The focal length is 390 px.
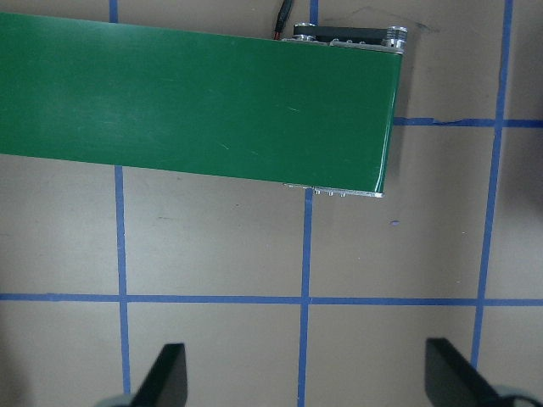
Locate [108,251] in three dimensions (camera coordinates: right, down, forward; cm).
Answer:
(-22.4, 6.7, 52.0)

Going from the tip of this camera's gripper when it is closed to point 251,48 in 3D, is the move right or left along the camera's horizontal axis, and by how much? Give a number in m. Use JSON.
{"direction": "left", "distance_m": 0.037}

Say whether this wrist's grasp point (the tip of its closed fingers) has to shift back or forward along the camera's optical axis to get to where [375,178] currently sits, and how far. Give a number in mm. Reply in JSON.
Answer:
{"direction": "forward", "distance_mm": 276}

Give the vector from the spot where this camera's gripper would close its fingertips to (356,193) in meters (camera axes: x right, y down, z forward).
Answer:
(0.079, -0.068, 0.282)

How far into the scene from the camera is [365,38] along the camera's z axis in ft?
1.384

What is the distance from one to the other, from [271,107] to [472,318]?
1.313ft

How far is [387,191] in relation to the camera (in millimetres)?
514

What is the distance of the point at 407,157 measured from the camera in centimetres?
50.7

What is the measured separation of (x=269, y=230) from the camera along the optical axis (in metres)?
0.519

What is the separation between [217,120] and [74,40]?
0.172 m

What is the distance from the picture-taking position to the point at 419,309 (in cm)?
53.9

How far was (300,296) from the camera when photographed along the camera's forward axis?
1.752 feet

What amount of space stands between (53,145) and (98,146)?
5.0cm

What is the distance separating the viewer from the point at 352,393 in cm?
55.8

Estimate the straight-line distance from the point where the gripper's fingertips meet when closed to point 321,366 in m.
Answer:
0.431

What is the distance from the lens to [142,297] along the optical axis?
0.531m

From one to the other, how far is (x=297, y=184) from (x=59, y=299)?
363 mm

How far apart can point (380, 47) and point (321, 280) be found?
298 millimetres

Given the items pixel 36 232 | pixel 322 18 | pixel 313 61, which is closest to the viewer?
pixel 313 61

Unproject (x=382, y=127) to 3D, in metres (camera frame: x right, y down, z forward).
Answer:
(0.115, -0.080, 0.428)

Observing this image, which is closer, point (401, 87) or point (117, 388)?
point (401, 87)

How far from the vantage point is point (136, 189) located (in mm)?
507

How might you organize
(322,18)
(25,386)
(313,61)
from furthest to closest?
(25,386), (322,18), (313,61)

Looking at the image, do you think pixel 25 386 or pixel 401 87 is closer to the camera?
pixel 401 87

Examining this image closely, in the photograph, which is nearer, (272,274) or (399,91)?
(399,91)

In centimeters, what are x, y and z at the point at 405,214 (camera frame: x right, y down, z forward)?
(17.0, 1.8, 51.9)

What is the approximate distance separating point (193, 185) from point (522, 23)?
18.07 inches
